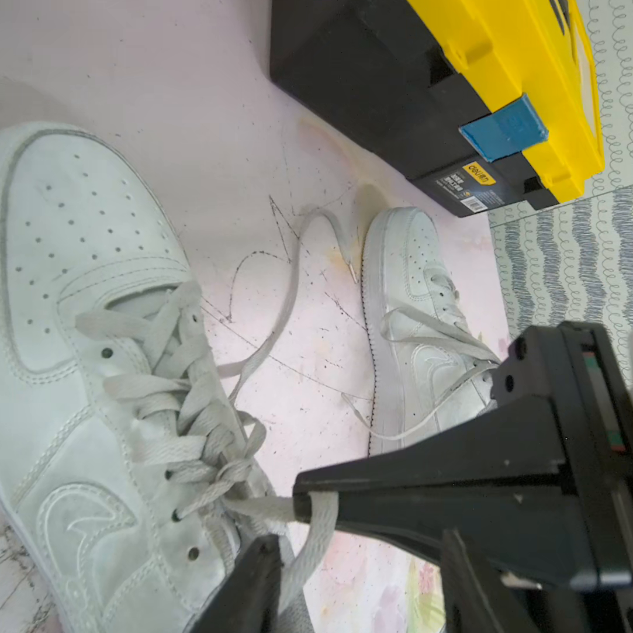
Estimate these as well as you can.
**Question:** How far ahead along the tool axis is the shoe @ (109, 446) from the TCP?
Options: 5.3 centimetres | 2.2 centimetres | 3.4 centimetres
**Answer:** 5.3 centimetres

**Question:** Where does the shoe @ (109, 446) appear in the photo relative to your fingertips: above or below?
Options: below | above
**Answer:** above

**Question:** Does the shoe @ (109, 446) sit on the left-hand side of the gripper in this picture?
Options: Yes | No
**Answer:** Yes

